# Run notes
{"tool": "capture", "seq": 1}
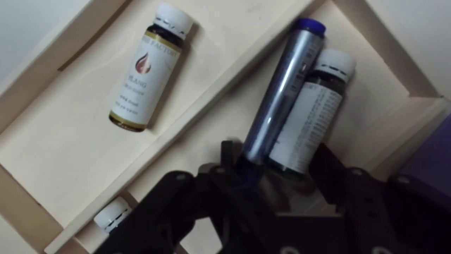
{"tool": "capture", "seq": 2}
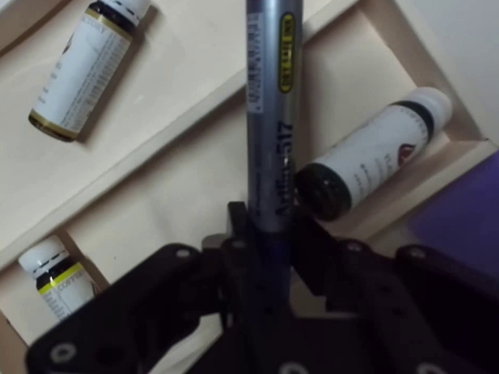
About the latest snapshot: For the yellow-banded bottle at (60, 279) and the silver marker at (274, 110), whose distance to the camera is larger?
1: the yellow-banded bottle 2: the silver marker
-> 1
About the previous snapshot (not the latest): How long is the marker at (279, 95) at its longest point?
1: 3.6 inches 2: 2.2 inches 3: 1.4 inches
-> 1
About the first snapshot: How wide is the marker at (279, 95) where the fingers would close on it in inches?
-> 0.7 inches.
